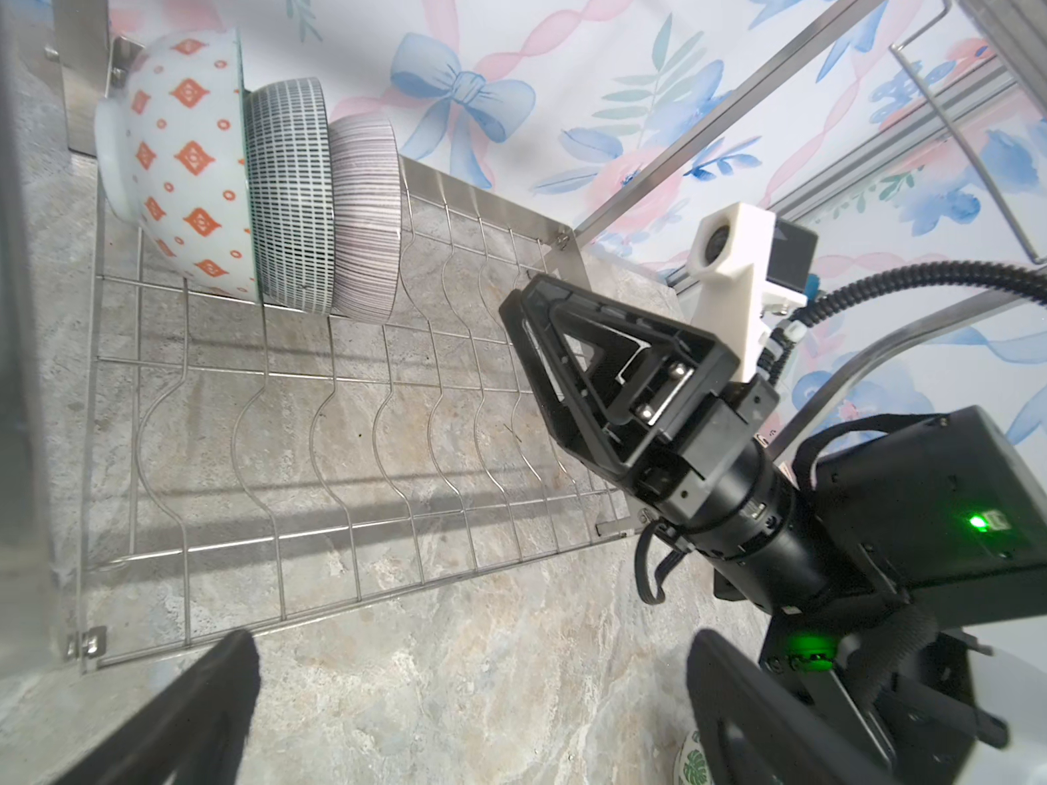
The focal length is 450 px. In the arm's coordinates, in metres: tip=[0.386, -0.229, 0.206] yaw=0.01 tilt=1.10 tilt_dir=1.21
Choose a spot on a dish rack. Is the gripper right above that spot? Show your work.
Dish rack: pixel (410, 390)
Spot straight below the gripper: (259, 663)
Error right in the picture ~ 0.073 m
Error up in the picture ~ 0.174 m
Picture right, in the arm's axes = (cos(yaw), sin(yaw)) = (cos(0.01), sin(0.01)) = (1.000, 0.010)
Picture up, in the arm's axes = (-sin(yaw), cos(yaw)) = (-0.010, 1.000)
Move = error right * picture right + error up * picture up = 0.073 * (1.000, 0.010) + 0.174 * (-0.010, 1.000) = (0.071, 0.175) m
New position = tip + move = (0.386, -0.229) + (0.071, 0.175) = (0.457, -0.054) m
Distance to move = sqrt(0.071**2 + 0.175**2) = 0.189 m
Lined up (within 0.02 m)? 0.189 >= 0.02, so no
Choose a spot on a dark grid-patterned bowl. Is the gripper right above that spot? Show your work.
Dark grid-patterned bowl: pixel (286, 118)
Spot straight below the gripper: (259, 663)
Error right in the picture ~ -0.062 m, ignoring height (the point only appears right of the landing spot because of the viewpoint)
Error up in the picture ~ 0.200 m
Picture right, in the arm's axes = (cos(yaw), sin(yaw)) = (cos(0.01), sin(0.01)) = (1.000, 0.010)
Picture up, in the arm's axes = (-sin(yaw), cos(yaw)) = (-0.010, 1.000)
Move = error right * picture right + error up * picture up = -0.062 * (1.000, 0.010) + 0.200 * (-0.010, 1.000) = (-0.064, 0.199) m
New position = tip + move = (0.386, -0.229) + (-0.064, 0.199) = (0.322, -0.030) m
Distance to move = sqrt((-0.064)**2 + 0.199**2) = 0.209 m
Lined up (within 0.02 m)? 0.209 >= 0.02, so no
